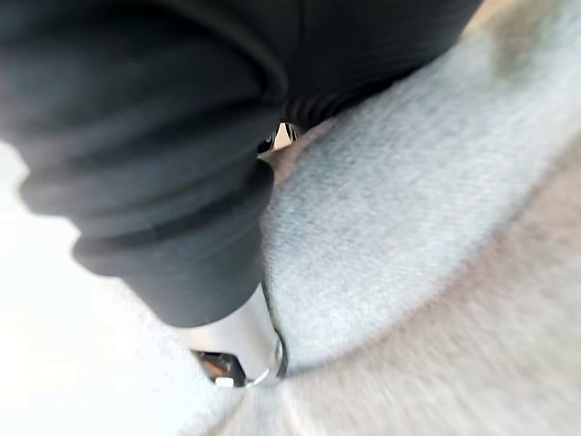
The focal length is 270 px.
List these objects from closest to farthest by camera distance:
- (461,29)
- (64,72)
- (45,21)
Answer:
(45,21) → (64,72) → (461,29)

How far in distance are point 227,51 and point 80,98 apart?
0.052m

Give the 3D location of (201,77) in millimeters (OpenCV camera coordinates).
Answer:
(-29, -54, 99)

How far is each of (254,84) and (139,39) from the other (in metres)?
0.036

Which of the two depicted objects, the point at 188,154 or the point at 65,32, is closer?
the point at 65,32

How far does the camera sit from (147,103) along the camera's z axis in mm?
93

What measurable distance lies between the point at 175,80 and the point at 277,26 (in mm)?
38

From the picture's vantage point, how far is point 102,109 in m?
0.092

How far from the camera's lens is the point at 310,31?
117 millimetres

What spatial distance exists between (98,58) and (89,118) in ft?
0.069

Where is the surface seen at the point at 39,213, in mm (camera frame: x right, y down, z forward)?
(-98, -6, 111)

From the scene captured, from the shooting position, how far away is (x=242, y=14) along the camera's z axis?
0.070 m

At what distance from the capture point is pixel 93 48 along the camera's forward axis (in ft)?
0.260

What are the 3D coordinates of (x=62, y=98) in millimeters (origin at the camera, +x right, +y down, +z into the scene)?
(-72, -42, 89)

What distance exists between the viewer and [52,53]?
3.04 inches

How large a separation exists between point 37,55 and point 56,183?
0.044 m

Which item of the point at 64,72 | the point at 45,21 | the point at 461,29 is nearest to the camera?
the point at 45,21

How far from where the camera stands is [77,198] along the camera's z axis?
110 millimetres

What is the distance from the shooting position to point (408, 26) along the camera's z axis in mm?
112

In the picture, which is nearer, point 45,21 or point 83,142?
point 45,21

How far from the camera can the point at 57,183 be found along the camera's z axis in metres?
0.104
